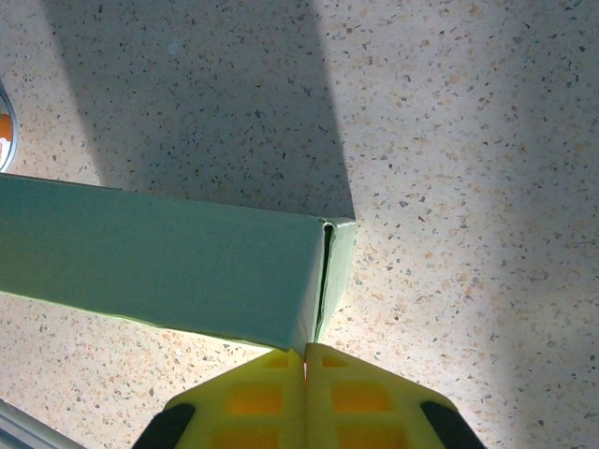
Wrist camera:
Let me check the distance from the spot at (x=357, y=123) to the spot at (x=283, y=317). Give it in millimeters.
143
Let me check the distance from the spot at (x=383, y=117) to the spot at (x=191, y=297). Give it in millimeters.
148
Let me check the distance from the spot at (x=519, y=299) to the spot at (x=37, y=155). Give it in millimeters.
321
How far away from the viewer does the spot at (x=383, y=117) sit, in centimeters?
19.4
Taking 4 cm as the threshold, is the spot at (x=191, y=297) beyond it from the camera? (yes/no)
Yes.
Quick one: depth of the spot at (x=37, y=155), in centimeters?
26.1
